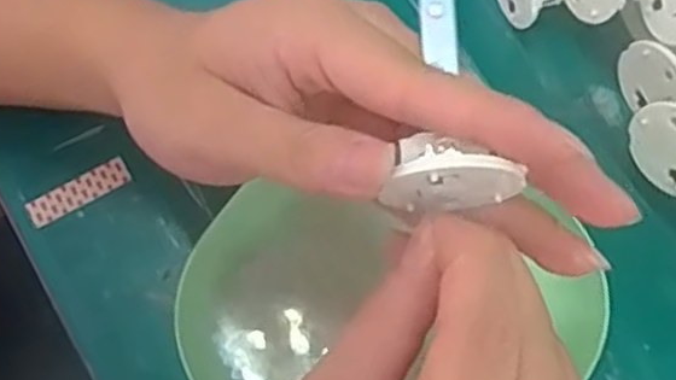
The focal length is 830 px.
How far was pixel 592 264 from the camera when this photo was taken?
0.224 meters

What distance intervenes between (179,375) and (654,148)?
0.204m

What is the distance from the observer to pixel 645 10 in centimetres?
33.7

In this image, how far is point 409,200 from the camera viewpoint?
0.752ft

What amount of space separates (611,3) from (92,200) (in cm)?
22.8

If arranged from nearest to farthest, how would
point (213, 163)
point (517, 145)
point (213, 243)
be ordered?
point (517, 145)
point (213, 163)
point (213, 243)

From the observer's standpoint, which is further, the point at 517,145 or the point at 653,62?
the point at 653,62

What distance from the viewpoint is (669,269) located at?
343 mm

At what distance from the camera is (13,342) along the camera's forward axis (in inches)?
21.79

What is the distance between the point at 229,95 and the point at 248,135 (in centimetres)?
1.3

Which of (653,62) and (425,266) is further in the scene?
(653,62)

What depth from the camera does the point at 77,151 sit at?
35.6 cm

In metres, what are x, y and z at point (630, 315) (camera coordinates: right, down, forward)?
(0.117, 0.050, 0.338)

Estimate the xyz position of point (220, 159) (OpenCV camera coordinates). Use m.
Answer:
(-0.033, -0.009, 0.233)

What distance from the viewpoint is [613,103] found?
14.22 inches

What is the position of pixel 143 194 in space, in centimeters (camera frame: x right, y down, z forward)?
(-8.4, 0.2, 35.1)

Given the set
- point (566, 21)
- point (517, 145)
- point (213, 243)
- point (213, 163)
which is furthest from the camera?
point (566, 21)

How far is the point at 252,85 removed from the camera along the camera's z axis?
0.228 m

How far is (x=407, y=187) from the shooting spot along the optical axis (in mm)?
216

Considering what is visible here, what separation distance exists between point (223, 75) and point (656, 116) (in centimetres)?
17.4

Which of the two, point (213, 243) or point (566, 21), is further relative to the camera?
point (566, 21)

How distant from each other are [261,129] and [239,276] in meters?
0.117

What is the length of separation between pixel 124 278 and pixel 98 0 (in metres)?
0.117
